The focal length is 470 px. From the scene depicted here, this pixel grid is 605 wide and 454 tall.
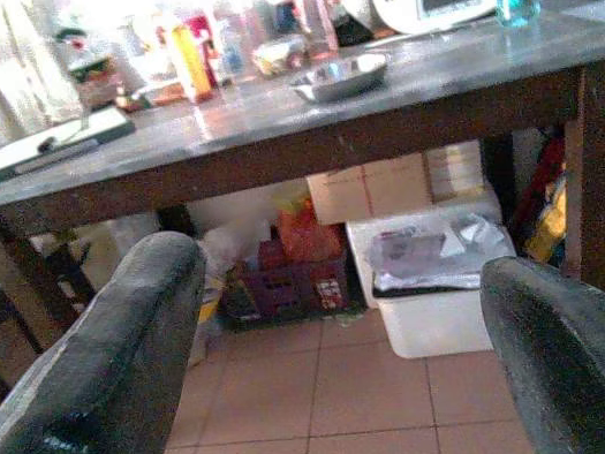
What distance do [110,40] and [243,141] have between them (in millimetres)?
743

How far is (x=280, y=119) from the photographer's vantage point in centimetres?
64.1

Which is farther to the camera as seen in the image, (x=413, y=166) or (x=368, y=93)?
(x=413, y=166)

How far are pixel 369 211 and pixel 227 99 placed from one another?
1.525 feet

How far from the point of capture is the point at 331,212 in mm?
1195

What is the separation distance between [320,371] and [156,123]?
0.700 m

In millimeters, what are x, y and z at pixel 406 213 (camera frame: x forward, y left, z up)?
(1151, -256, 33)

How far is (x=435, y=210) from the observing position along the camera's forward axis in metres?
1.118

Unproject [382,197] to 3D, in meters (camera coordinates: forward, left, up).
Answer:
(1.156, -0.197, 0.073)

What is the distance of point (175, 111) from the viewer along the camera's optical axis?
3.097 feet

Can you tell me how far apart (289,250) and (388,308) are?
1.183 feet

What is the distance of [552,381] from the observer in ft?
0.240

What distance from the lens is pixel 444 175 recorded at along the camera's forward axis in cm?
114.7

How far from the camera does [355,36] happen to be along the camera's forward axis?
107.7 centimetres

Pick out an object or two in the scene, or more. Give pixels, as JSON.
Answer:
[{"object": "steel bowl", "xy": [342, 77]}]

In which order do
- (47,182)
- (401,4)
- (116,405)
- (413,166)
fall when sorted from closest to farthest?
(116,405) → (47,182) → (401,4) → (413,166)

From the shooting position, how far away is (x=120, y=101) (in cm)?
113.3

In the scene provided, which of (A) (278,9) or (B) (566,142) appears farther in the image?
(A) (278,9)
